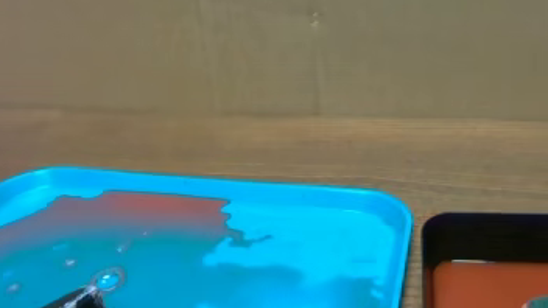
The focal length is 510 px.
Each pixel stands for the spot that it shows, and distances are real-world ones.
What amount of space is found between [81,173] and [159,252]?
0.171m

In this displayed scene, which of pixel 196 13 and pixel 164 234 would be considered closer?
pixel 164 234

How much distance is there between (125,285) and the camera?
402 mm

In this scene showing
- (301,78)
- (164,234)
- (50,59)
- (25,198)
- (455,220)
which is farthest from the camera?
(50,59)

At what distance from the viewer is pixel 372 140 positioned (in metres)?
0.579

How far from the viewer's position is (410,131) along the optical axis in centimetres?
58.9

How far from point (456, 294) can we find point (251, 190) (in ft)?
0.717

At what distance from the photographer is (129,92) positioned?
29.51 inches

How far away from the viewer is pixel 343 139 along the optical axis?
58.8 centimetres

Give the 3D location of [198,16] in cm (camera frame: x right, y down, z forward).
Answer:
(-9.4, -17.8, 66.2)

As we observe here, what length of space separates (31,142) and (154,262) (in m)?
0.354

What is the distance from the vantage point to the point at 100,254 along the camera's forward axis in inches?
17.38

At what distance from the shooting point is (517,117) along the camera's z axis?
0.580 meters

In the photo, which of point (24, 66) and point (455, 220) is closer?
point (455, 220)

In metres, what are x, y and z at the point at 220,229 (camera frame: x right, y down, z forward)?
(-0.044, 0.065, 0.450)

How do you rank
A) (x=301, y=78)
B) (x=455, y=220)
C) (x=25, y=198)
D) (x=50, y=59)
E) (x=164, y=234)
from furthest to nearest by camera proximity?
(x=50, y=59) > (x=301, y=78) > (x=25, y=198) > (x=164, y=234) > (x=455, y=220)

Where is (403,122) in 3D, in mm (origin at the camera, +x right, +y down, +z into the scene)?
(163, -40, 614)

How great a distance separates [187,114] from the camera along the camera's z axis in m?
0.716

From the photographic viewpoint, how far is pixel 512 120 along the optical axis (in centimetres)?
58.3

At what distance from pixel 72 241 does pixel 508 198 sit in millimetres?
386

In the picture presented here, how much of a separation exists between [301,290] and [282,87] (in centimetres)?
35.1

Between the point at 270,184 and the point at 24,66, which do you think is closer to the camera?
the point at 270,184

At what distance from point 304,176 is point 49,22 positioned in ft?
1.491
